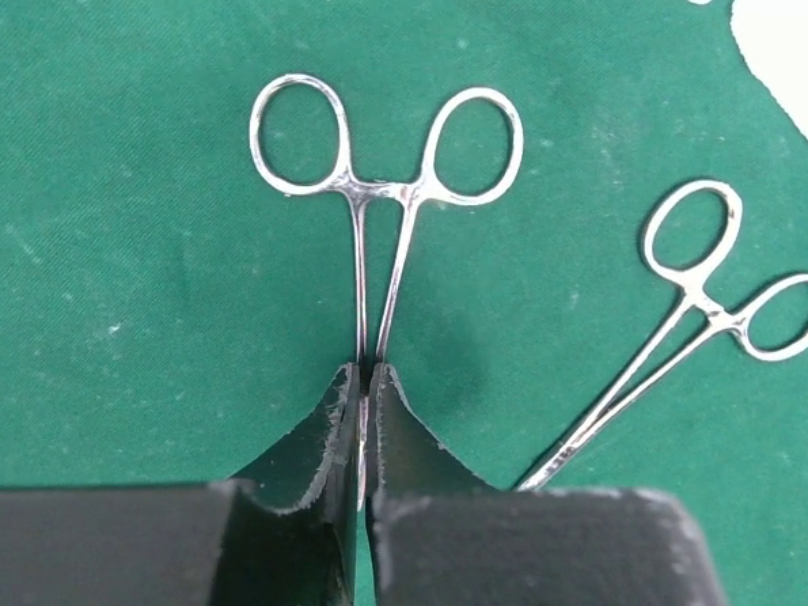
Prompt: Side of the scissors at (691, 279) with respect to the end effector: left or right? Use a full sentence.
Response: To center on the scissors at (691, 279), the arm must translate right.

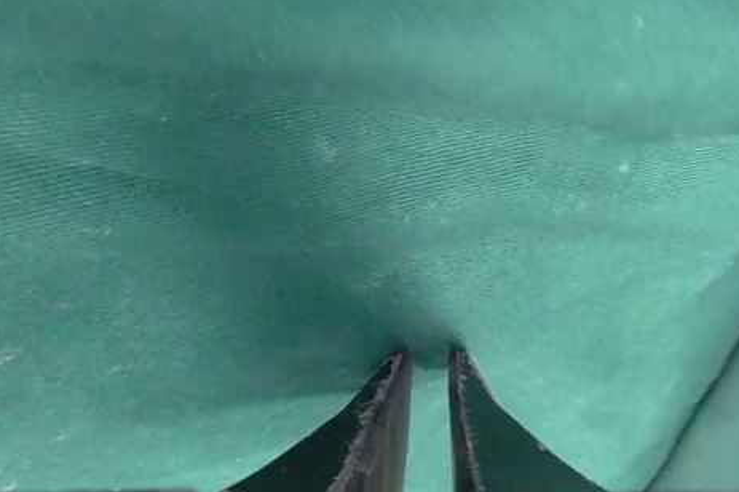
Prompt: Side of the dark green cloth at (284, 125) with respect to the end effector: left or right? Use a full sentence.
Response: To center on the dark green cloth at (284, 125), the arm must translate left.

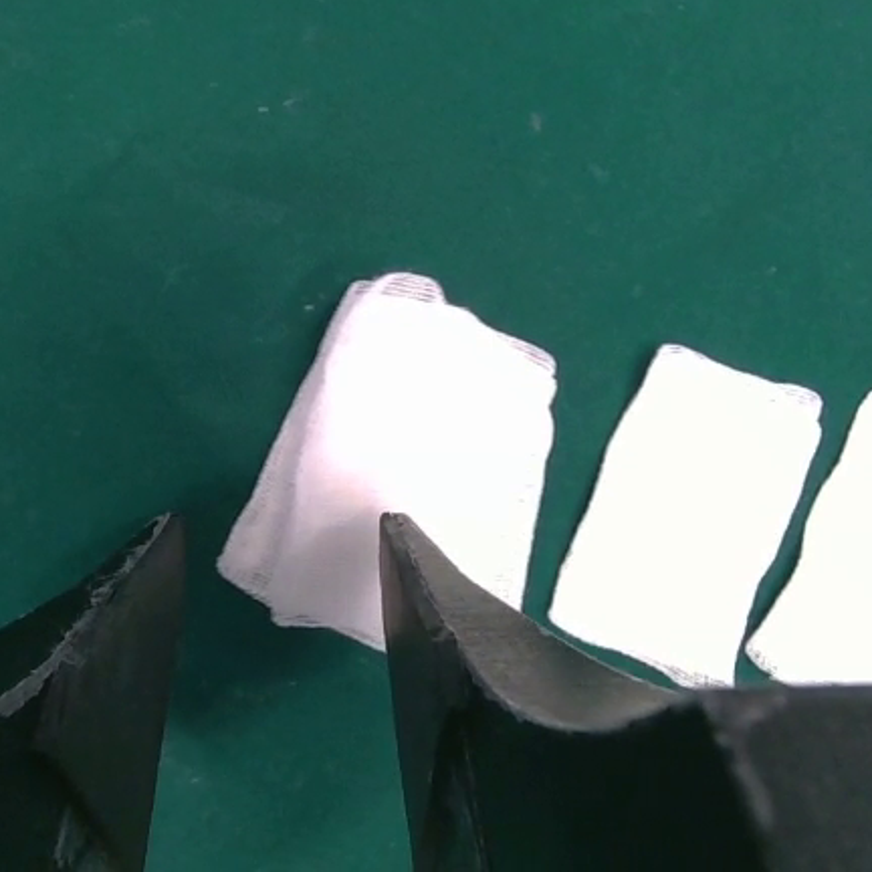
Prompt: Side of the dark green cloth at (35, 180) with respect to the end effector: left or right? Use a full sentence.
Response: To center on the dark green cloth at (35, 180), the arm must translate left.

